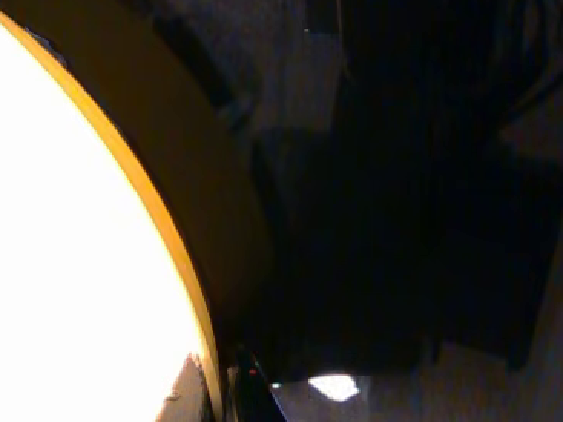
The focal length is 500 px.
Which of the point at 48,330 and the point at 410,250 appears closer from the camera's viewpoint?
the point at 410,250

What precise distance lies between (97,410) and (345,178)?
0.255 ft

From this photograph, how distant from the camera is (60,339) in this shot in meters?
0.106

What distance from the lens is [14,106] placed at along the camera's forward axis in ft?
0.296

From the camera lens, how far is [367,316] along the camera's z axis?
3.57 inches

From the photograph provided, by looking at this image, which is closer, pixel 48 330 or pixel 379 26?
pixel 379 26

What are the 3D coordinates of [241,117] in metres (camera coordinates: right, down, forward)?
(-0.007, -0.016, 0.083)

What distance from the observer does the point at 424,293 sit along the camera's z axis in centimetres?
8.7

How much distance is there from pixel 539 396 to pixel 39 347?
3.92 inches

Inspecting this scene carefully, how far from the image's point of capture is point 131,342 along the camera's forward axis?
0.332 feet

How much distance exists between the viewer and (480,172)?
0.079 m

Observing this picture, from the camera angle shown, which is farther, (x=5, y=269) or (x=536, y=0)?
(x=5, y=269)

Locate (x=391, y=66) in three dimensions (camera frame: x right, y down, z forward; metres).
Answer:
(0.016, -0.021, 0.075)

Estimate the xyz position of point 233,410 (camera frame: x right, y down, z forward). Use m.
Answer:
(-0.007, 0.028, 0.071)

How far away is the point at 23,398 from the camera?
113mm

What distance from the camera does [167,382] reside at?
10.1 centimetres

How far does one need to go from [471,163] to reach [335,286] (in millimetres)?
30

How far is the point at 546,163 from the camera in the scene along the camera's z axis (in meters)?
0.077

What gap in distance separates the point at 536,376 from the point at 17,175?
10.1 cm

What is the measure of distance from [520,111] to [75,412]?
108 millimetres

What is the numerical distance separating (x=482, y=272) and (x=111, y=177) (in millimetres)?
66
